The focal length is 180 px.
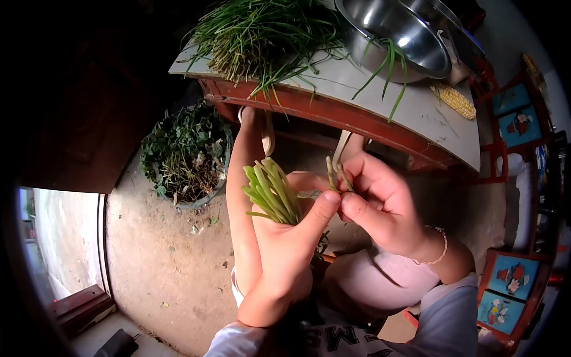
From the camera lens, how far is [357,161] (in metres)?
0.142

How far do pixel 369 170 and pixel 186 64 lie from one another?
0.391 metres

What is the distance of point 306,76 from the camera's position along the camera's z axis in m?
0.276

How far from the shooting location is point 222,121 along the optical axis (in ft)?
1.760

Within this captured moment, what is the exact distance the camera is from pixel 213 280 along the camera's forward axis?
77.1 centimetres

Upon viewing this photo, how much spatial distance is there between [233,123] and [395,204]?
0.553 meters

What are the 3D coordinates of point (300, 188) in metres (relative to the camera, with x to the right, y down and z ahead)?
(0.001, 0.003, 0.144)

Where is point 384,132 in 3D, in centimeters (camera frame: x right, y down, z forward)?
(20.3, -12.4, 39.6)

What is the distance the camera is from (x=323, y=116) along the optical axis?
1.336ft

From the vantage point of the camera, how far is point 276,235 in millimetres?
147

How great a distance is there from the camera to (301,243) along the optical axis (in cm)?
13.7

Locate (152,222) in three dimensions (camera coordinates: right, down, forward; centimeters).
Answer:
(-82.2, 21.0, 76.3)

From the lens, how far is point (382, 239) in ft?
0.424

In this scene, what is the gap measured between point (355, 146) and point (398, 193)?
419mm

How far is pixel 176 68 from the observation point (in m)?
0.258

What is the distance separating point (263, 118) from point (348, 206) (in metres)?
0.471

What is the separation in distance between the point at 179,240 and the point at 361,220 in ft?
3.085
